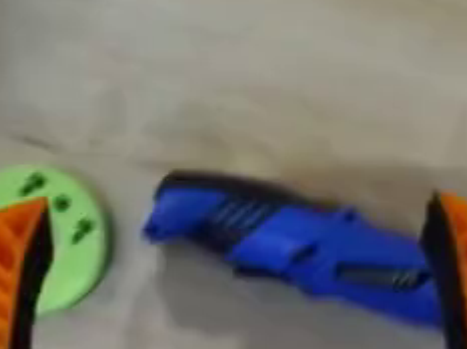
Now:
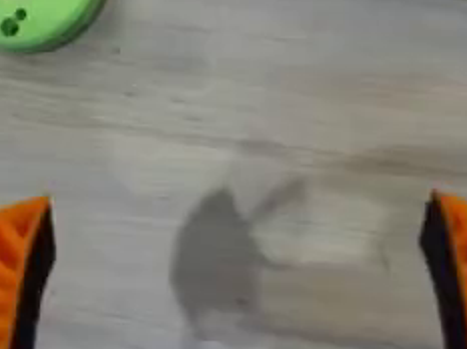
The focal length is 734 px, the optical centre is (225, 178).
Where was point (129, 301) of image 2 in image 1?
out of view
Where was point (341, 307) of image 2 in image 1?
out of view
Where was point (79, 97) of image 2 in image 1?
out of view
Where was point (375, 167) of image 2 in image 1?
out of view
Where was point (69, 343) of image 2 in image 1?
out of view
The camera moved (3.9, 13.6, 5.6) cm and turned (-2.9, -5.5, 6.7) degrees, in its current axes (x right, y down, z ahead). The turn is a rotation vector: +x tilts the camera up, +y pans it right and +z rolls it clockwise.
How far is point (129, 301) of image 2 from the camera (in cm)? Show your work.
In image 1: out of view, so can't triangulate
Depth by eye ~ 38.4 cm
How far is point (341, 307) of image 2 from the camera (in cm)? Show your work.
In image 1: out of view, so can't triangulate
Depth by eye ~ 37.0 cm
